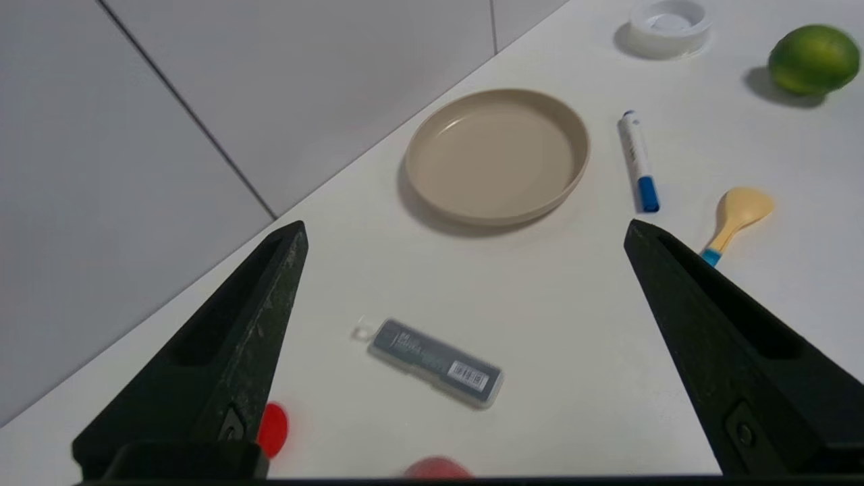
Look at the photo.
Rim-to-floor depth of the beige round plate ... 22 mm
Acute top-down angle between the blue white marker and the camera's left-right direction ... 84 deg
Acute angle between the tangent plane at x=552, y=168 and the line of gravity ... 85 deg
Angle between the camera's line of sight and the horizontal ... 54 deg
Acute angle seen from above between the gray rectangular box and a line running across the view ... 29 deg
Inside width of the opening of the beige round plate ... 202 mm
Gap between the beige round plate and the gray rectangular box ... 128 mm
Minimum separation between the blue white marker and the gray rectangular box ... 223 mm
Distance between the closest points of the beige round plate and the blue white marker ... 43 mm
